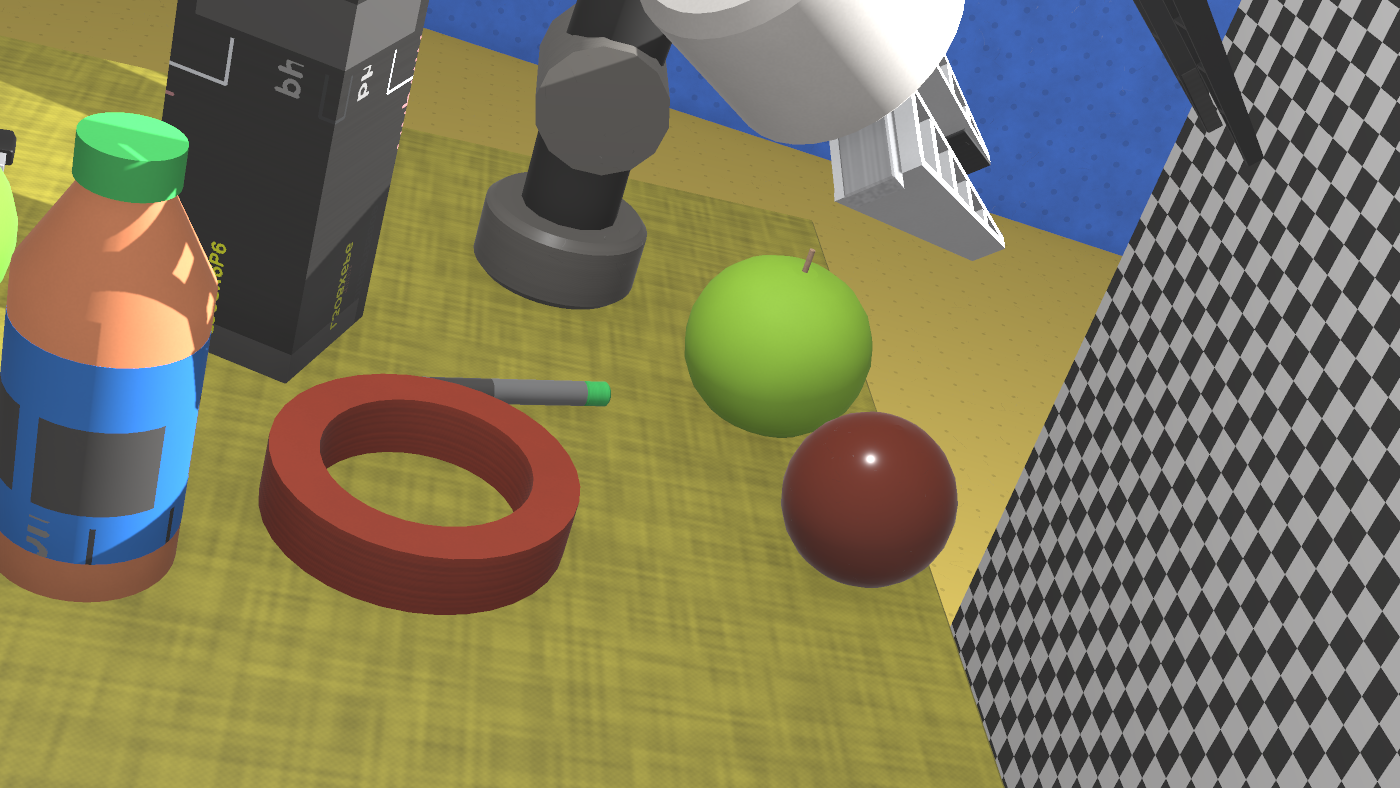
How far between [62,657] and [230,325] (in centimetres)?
18.1

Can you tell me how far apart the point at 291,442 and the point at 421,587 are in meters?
0.07

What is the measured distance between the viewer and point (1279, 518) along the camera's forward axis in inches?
30.24

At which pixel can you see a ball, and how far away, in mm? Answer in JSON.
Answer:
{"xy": [869, 499], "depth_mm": 594}

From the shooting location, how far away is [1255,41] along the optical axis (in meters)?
0.87

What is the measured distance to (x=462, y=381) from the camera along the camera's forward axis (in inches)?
26.00

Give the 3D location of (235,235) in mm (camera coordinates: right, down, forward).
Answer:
(-174, -59, 618)

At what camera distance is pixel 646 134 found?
0.72 m

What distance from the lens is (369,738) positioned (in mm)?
495

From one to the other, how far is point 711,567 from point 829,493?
0.182 ft

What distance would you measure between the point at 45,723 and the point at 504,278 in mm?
336

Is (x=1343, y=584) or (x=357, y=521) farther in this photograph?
(x=1343, y=584)

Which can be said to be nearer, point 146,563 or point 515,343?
point 146,563

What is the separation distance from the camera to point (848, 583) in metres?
0.62

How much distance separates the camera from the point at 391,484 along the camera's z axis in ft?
1.99

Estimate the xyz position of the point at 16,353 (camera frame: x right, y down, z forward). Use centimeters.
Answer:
(-19.5, -1.2, 47.2)

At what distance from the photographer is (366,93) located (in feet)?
1.98

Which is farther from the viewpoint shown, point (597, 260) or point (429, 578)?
point (597, 260)
